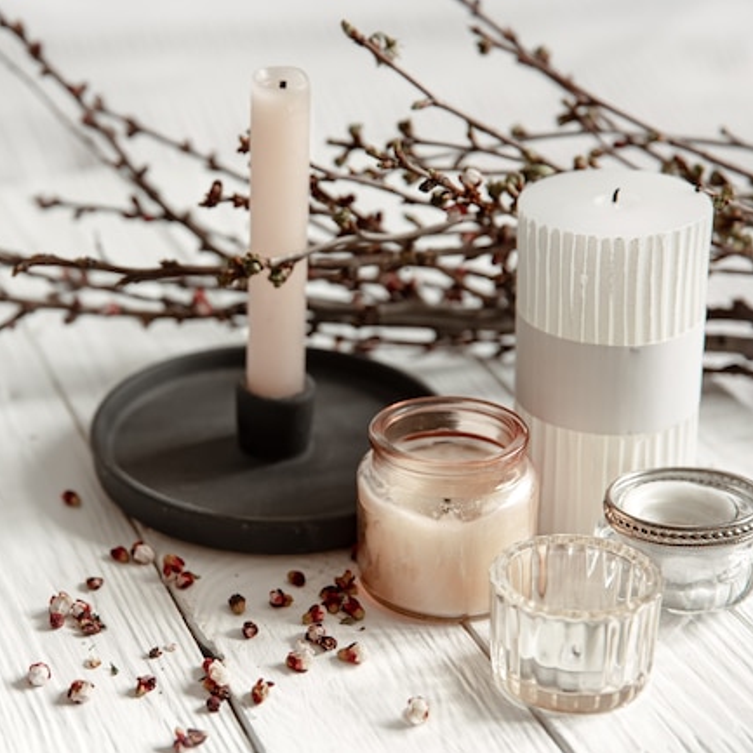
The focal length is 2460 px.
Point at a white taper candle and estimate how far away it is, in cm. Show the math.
Position in the image: (279, 230)
Endpoints: (275, 397), (282, 66)
Size in pixels = sqrt((282 - 275)^2 + (397 - 66)^2) = 331 px
True size: about 12.0 cm
Depth = focal length * true size / size in pixels = 2460 * 12.0 / 331 = 89.2 cm
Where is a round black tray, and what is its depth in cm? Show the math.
Position in the image: (218, 477)
Endpoints: (96, 459), (430, 393)
Size in pixels = sqrt((430 - 96)^2 + (459 - 393)^2) = 340 px
True size: about 13.1 cm
Depth = focal length * true size / size in pixels = 2460 * 13.1 / 340 = 94.8 cm
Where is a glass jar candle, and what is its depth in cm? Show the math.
Position in the image: (442, 503)
Endpoints: (413, 614), (468, 399)
Size in pixels = sqrt((468 - 413)^2 + (614 - 399)^2) = 222 px
True size: about 7.7 cm
Depth = focal length * true size / size in pixels = 2460 * 7.7 / 222 = 85.3 cm
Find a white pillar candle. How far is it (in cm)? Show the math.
Position in the image: (609, 331)
Endpoints: (588, 533), (623, 171)
Size in pixels = sqrt((623 - 588)^2 + (533 - 171)^2) = 364 px
True size: about 12.6 cm
Depth = focal length * true size / size in pixels = 2460 * 12.6 / 364 = 85.2 cm
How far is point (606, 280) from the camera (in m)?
0.841
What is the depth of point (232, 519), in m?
0.886
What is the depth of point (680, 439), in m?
0.872
